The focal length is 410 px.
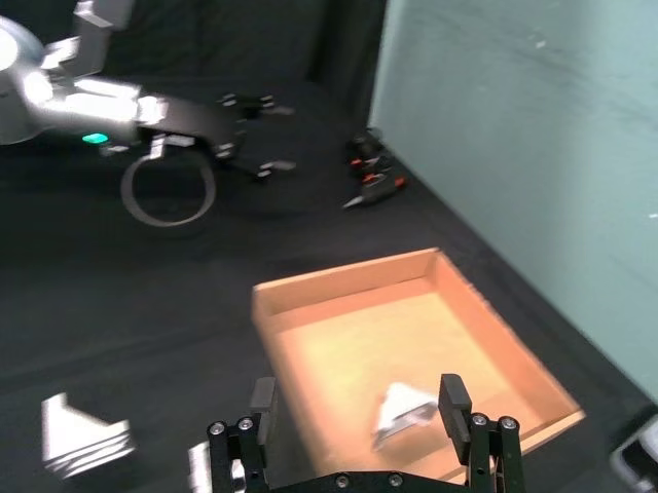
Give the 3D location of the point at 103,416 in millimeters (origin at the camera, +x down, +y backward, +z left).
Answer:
(120, -285, 160)

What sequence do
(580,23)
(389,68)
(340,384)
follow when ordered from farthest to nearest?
(389,68)
(580,23)
(340,384)

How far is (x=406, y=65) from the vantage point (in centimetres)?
100.2

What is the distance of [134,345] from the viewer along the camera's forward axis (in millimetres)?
329

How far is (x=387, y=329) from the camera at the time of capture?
39.4 centimetres

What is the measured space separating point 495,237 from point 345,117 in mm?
401

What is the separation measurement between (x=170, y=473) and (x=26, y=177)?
380 mm

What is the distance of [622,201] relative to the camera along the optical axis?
0.62 m

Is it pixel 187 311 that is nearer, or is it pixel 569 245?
pixel 187 311

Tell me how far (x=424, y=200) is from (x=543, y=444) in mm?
340

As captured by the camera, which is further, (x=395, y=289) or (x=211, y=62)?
(x=211, y=62)

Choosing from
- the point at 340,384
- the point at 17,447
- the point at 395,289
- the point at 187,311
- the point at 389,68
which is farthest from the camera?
the point at 389,68

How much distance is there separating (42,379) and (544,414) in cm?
40.0

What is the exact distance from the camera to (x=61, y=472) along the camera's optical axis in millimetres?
248

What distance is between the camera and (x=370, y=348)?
37.2 centimetres

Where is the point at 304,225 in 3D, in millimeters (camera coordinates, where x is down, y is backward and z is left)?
(-26, -488, 28)

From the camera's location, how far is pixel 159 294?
37.2cm

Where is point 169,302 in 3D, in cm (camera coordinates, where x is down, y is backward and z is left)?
(5.0, -36.8, 14.5)

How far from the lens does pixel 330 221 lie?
0.50m

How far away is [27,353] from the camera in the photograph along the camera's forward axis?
0.31m

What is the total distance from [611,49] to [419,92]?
431 millimetres

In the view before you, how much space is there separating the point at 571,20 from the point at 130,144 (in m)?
0.69

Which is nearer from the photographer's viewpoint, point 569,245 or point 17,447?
point 17,447
